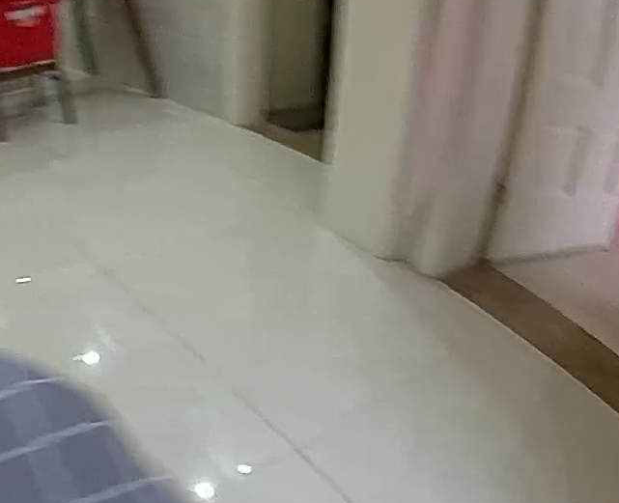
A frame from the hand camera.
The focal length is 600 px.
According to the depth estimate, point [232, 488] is 0.99 m from the camera.
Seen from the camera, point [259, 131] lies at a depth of 2.66 m.
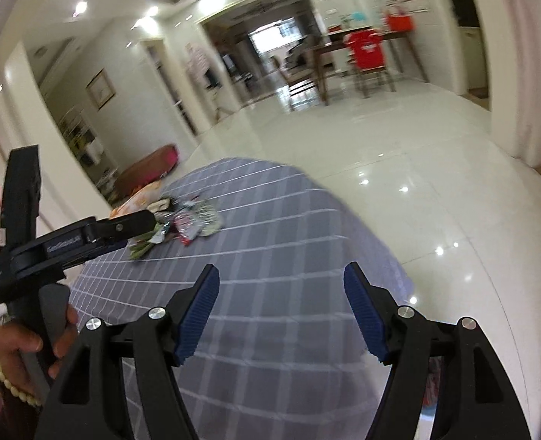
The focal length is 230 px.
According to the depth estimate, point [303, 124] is 2.23 m from the camera.
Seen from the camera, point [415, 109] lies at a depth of 1.62 m.
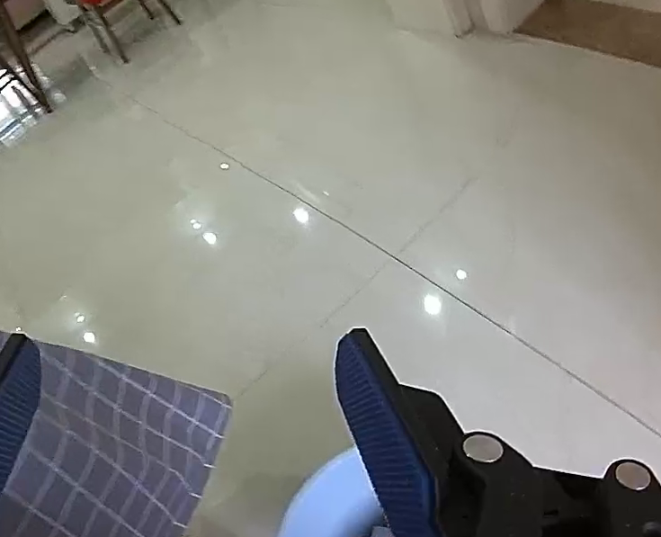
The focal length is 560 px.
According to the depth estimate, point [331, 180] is 1.33 m from the camera.
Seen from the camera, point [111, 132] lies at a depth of 1.99 m.
